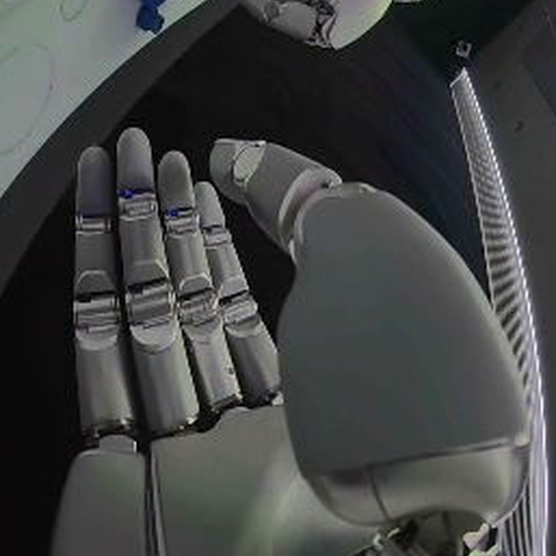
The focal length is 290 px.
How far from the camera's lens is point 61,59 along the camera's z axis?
151 millimetres

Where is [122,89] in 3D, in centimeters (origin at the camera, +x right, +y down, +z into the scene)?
(-18.7, -17.1, 28.5)

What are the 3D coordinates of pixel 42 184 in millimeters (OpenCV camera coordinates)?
(-225, -62, 219)

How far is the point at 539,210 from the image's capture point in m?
1.403

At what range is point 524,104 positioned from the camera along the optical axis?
1626 mm

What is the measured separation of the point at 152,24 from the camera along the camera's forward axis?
0.212 m

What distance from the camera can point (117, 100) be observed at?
28.8cm

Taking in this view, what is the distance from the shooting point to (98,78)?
20.8 cm

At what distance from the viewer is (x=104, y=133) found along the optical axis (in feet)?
0.963

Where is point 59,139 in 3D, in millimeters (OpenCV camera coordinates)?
(-206, -96, 216)

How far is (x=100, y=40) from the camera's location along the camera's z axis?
0.586 ft

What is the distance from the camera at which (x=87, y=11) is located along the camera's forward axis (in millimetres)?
145

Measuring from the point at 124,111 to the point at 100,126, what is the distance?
0.050m
